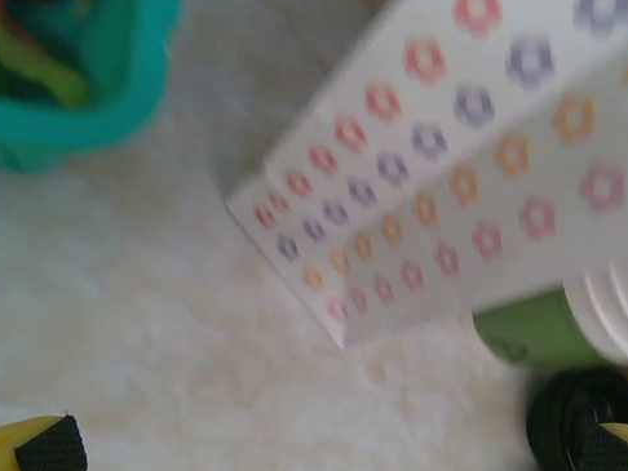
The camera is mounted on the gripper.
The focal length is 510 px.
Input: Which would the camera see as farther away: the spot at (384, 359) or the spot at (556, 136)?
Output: spot at (384, 359)
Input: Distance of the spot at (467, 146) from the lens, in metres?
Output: 0.183
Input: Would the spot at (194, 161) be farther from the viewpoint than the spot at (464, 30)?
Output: Yes.
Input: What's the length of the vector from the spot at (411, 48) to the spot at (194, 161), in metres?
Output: 0.172
